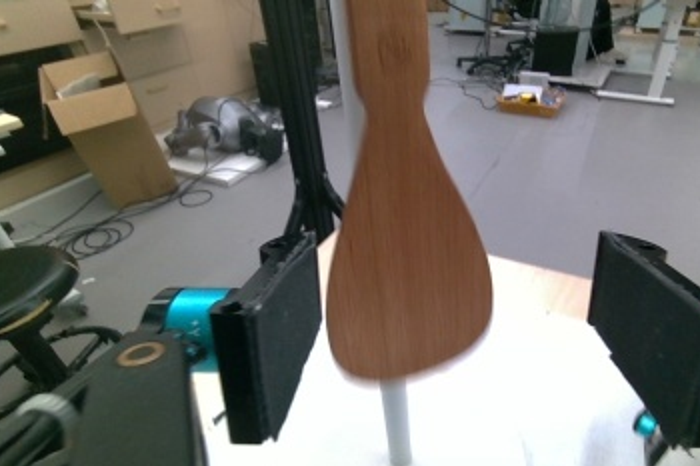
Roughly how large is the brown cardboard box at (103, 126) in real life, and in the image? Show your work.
True size: about 68.2 cm
Edge pixels: (67, 61), (145, 200)
Apparent size = sqrt((145 - 67)^2 + (200 - 61)^2) = 159 px
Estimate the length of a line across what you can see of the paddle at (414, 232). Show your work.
True size: about 4.9 cm
Edge pixels: (341, 232), (477, 232)
Apparent size = 477 - 341 = 136 px
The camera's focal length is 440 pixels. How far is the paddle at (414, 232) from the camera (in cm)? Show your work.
Distance from the camera = focal length * true size / apparent size = 440 * 4.9 / 136 = 15.9 cm
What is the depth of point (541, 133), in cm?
249.6
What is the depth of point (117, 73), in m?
1.991
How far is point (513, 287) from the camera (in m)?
0.572
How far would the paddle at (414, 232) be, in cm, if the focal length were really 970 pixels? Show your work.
Distance from the camera = focal length * true size / apparent size = 970 * 4.9 / 136 = 34.9 cm
